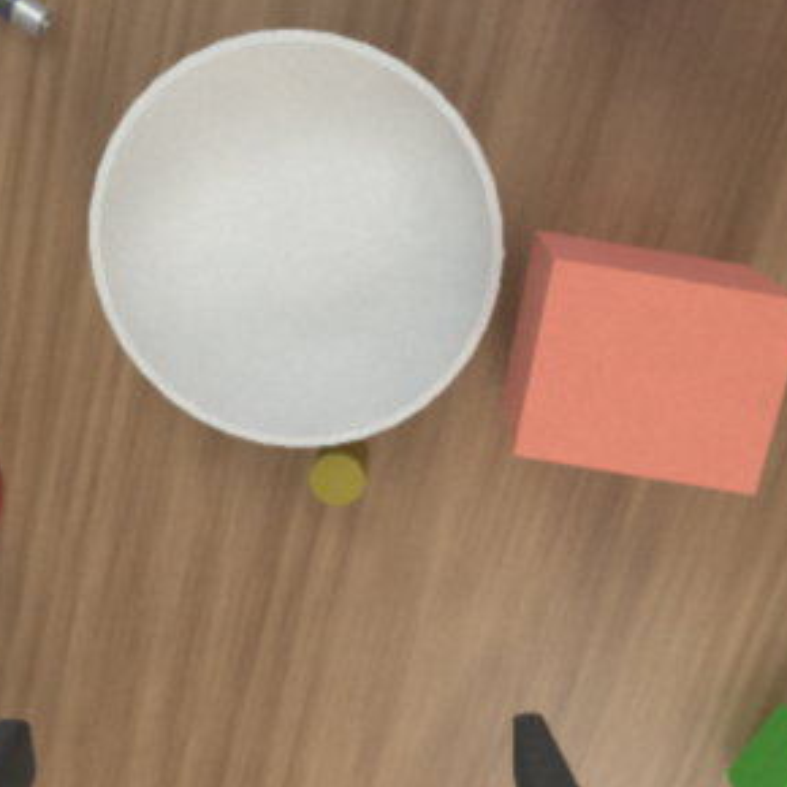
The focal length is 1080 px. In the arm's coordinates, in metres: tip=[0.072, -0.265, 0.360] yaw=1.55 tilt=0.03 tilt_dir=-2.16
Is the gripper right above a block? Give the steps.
Block: pixel (649, 362)
Spot straight below the gripper: (392, 277)
Offset right in the image ≈ 0.075 m
Offset up in the image ≈ -0.015 m
Image right, in the arm's axes = (cos(yaw), sin(yaw)) = (cos(1.55), sin(1.55)) = (0.021, 1.000)
Image up, in the arm's axes = (-sin(yaw), cos(yaw)) = (-1.000, 0.021)
Move = offset right × image right + offset up × image up = 0.075 × (0.021, 1.000) + (-0.015) × (-1.000, 0.021) = (0.017, 0.075) m
Target = tip + move = (0.072, -0.265) + (0.017, 0.075) = (0.089, -0.190) m
Length of the move = √(0.017² + 0.075²) = 0.077 m
Lined up (within 0.02 m)? 0.077 ≥ 0.02, so no
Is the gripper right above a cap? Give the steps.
Cap: pixel (340, 470)
Spot straight below the gripper: (392, 277)
Offset right in the image ≈ -0.018 m
Offset up in the image ≈ -0.061 m
Image right, in the arm's axes = (cos(yaw), sin(yaw)) = (cos(1.55), sin(1.55)) = (0.021, 1.000)
Image up, in the arm's axes = (-sin(yaw), cos(yaw)) = (-1.000, 0.021)
Move = offset right × image right + offset up × image up = -0.018 × (0.021, 1.000) + (-0.061) × (-1.000, 0.021) = (0.061, -0.019) m
Target = tip + move = (0.072, -0.265) + (0.061, -0.019) = (0.133, -0.284) m
Length of the move = √(0.061² + (-0.019)²) = 0.064 m
Lined up (within 0.02 m)? 0.064 ≥ 0.02, so no
